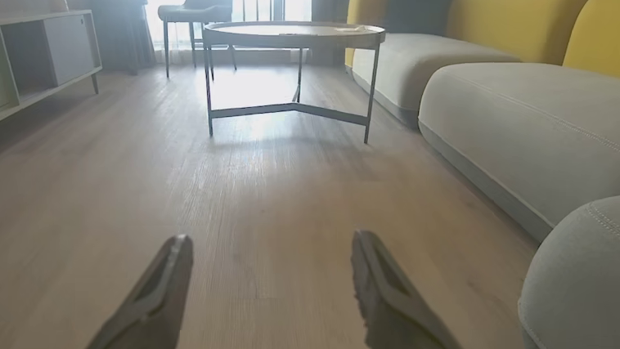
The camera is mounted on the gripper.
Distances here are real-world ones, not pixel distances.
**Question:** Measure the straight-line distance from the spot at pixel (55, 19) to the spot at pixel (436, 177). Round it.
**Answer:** 1.9 meters

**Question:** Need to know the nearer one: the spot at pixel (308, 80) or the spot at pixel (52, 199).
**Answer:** the spot at pixel (52, 199)

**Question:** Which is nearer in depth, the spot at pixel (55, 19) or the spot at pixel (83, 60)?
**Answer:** the spot at pixel (55, 19)

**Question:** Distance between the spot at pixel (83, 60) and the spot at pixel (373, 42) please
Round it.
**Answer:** 1.6 meters

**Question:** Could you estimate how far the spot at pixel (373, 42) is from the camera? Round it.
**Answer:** 1.6 meters

